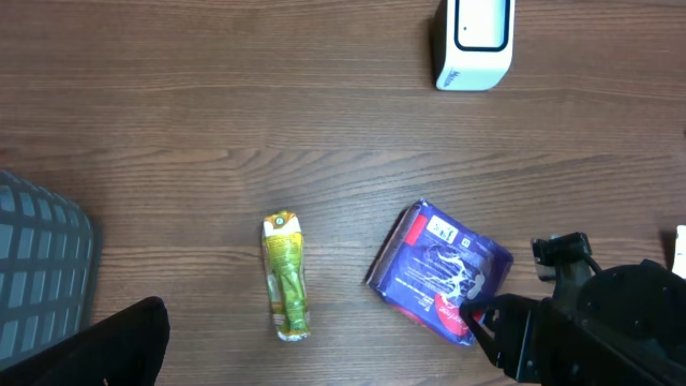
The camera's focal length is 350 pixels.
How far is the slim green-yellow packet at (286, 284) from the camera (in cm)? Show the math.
True size ≈ 13.5 cm
Edges: (280, 212), (291, 340)
Size in pixels = √((291 - 280)² + (340 - 212)²) = 128 px
Distance from the camera = focal length · true size / size in pixels = 350 · 13.5 / 128 = 36.9 cm
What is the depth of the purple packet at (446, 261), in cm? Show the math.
True size ≈ 11.7 cm
Edges: (413, 318), (467, 228)
Size in pixels = √((467 - 413)² + (318 - 228)²) = 105 px
Distance from the camera = focal length · true size / size in pixels = 350 · 11.7 / 105 = 39.0 cm
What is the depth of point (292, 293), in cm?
36.6
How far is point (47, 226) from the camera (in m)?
0.31
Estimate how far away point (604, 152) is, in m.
0.50
